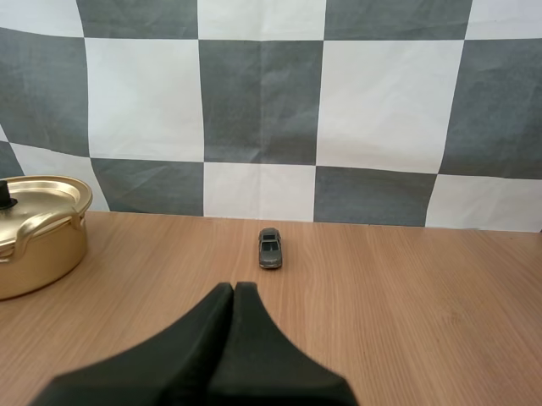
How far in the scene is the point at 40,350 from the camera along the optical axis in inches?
10.63

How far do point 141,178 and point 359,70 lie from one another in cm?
32.8

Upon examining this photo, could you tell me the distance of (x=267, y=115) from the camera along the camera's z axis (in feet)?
1.430

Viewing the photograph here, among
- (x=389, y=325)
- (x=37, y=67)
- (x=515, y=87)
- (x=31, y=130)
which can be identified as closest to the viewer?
(x=389, y=325)

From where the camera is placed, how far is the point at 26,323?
295 mm

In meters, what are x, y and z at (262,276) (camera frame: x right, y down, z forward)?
(-0.012, 0.077, 0.363)

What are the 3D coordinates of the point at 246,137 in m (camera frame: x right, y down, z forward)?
(-0.036, -0.094, 0.449)

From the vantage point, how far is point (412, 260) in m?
0.391

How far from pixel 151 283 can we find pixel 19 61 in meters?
0.362

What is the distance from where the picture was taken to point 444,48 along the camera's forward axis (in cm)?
37.5

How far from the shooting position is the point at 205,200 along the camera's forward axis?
47.1 cm

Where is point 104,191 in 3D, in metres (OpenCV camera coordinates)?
(-0.247, -0.022, 0.479)

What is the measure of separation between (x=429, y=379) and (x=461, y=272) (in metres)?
0.160

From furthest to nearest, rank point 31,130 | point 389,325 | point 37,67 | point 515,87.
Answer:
point 31,130 → point 37,67 → point 515,87 → point 389,325

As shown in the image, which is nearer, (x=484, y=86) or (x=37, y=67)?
(x=484, y=86)

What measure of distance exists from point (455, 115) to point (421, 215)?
0.138 metres

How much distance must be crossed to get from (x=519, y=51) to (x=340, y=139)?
215mm

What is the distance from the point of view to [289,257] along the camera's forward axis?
394 mm

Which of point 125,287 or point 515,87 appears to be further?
point 515,87

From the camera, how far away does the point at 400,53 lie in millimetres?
385

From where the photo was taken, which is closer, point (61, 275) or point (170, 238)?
point (61, 275)

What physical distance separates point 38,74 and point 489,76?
0.573 meters

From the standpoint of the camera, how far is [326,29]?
1.281ft
